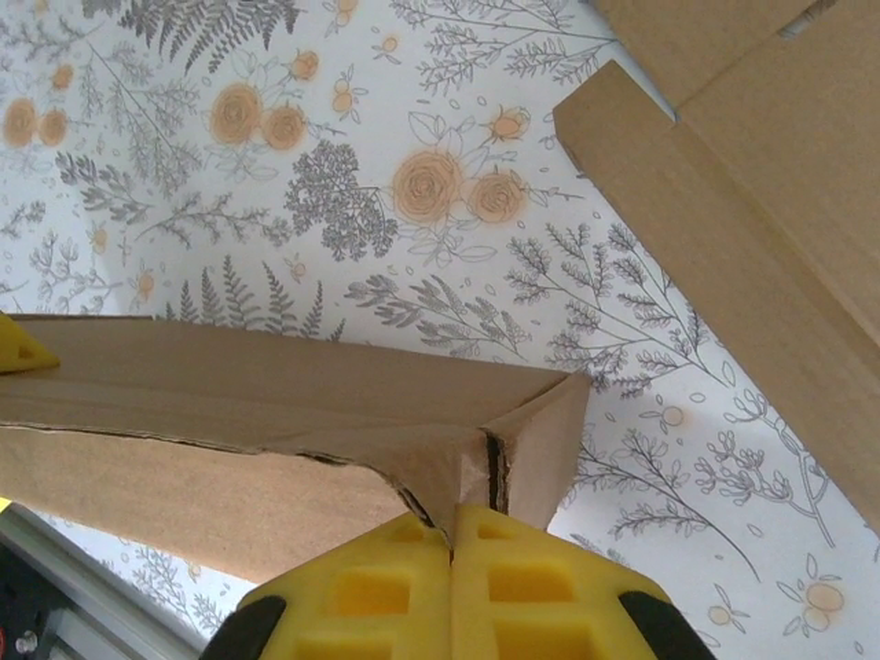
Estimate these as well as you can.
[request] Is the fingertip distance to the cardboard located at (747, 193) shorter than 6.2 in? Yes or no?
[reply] no
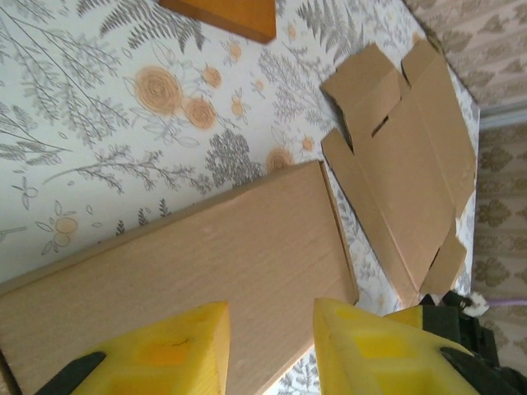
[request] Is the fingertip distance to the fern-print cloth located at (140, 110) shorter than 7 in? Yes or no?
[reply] no
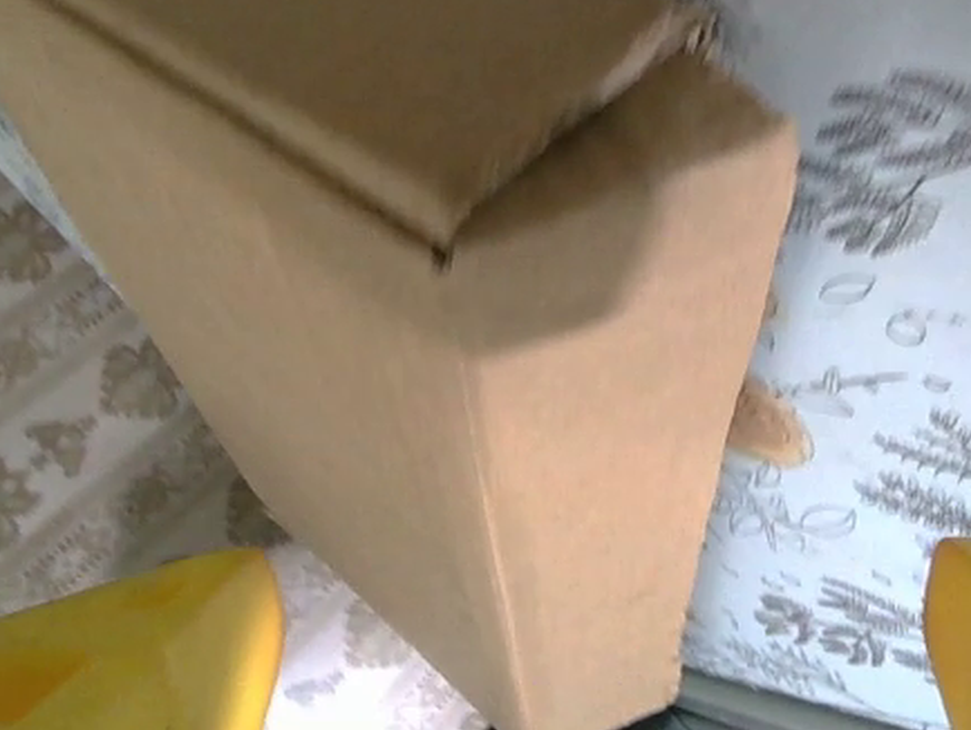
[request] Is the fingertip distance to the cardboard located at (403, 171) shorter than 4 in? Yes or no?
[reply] yes
